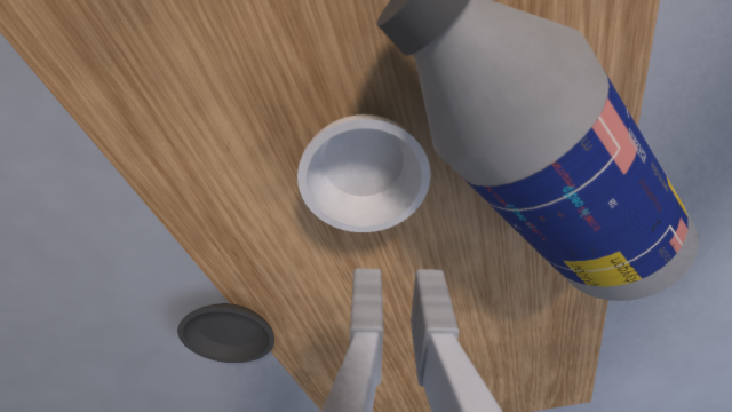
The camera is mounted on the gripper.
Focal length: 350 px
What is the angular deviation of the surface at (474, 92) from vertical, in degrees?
58
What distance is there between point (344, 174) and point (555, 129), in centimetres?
10.0
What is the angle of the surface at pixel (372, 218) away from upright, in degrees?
12
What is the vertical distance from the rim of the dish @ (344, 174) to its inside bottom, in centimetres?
1.7
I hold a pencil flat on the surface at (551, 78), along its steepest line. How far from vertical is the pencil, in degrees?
52
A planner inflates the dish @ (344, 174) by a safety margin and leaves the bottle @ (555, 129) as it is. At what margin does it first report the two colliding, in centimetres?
0.6
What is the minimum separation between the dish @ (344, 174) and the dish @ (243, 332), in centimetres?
10.2
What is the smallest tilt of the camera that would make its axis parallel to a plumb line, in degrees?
36
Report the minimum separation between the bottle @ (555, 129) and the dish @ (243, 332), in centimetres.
16.6
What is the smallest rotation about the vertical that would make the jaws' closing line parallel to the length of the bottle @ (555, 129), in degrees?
44
